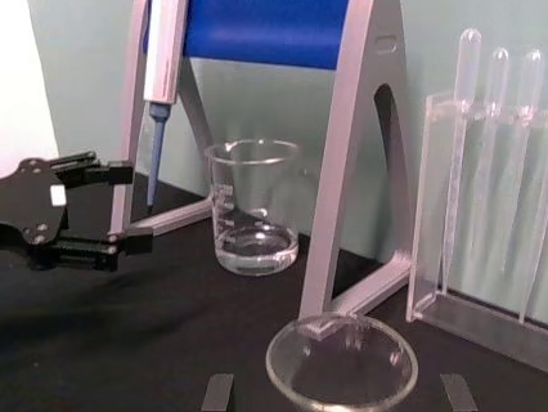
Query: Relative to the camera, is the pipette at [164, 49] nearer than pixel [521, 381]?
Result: No
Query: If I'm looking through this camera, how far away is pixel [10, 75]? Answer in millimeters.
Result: Maybe 939mm.
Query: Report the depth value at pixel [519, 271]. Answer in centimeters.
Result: Around 40.4cm.
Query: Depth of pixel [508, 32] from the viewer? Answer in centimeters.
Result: It's about 36.9cm away.
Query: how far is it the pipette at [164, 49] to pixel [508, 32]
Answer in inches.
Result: It's about 11.4in.
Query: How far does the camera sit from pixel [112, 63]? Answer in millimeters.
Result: I'd say 792mm.
